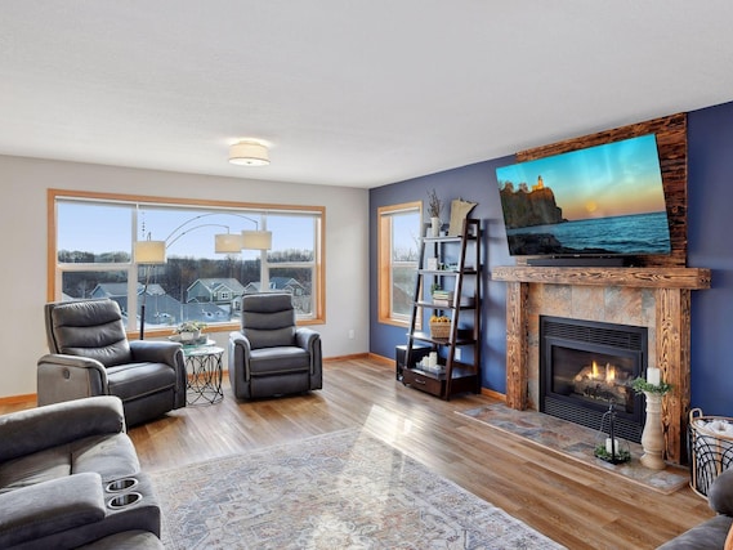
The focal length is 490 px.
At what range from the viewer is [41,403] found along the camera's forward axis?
3977 mm

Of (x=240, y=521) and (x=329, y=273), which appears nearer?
(x=240, y=521)

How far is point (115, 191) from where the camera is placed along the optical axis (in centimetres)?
530

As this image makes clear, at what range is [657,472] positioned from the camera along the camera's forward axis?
3.11 metres

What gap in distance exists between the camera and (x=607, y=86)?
2.78m

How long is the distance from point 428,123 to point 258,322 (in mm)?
2853

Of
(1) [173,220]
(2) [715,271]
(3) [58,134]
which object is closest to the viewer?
(2) [715,271]

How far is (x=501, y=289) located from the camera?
15.7ft

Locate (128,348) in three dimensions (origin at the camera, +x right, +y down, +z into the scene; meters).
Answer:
(-2.17, 0.67, 4.51)

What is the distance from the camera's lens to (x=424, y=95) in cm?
300

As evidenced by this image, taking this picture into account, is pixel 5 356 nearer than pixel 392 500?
No

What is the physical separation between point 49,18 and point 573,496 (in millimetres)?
3556

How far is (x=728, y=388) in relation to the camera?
3079mm

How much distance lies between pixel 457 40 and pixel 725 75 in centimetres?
156

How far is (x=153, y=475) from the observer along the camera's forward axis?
314cm

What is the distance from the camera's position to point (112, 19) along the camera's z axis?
2.10m

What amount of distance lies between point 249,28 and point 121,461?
203cm

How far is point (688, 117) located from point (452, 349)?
2.74m

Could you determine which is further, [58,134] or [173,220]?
[173,220]

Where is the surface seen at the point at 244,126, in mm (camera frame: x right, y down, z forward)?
(-929, -1127, 3731)

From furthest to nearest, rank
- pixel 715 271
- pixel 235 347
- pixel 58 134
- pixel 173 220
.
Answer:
1. pixel 173 220
2. pixel 235 347
3. pixel 58 134
4. pixel 715 271

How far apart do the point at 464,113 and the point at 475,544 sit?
2.63 m

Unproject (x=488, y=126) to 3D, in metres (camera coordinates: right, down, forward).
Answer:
(0.93, -1.13, 3.67)
